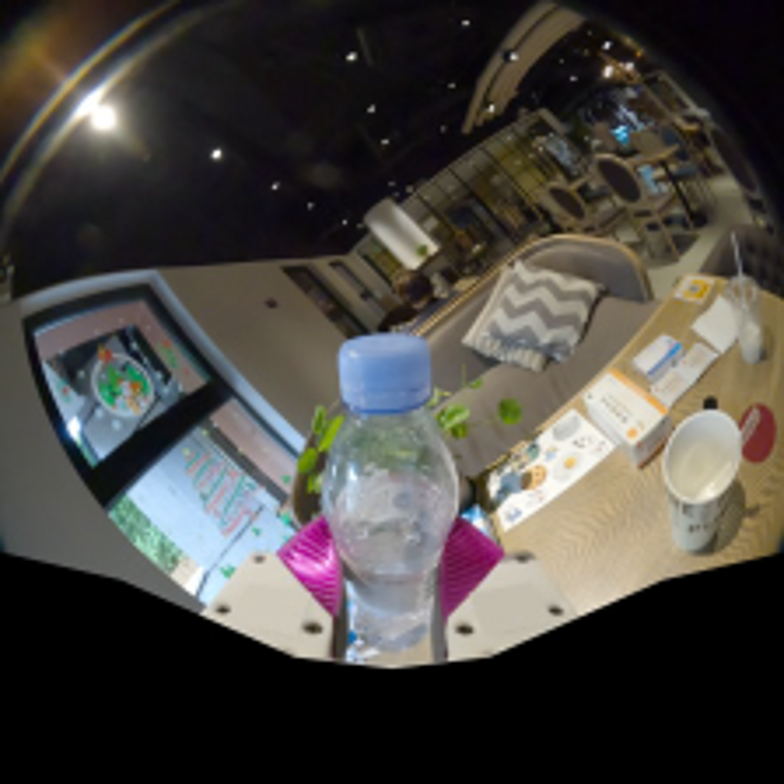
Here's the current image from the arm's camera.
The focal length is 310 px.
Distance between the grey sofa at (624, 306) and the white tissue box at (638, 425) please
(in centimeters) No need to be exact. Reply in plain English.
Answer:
The segment joining the grey sofa at (624, 306) and the white tissue box at (638, 425) has a length of 88 cm.
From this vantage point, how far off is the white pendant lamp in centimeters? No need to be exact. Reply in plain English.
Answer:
The white pendant lamp sits 449 cm from the camera.
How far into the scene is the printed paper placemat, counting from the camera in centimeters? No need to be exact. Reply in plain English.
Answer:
The printed paper placemat appears at a camera distance of 43 cm.
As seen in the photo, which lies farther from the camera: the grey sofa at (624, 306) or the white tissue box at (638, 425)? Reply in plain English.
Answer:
Comparing how far the grey sofa at (624, 306) and the white tissue box at (638, 425) are from the camera, the farther is the grey sofa.
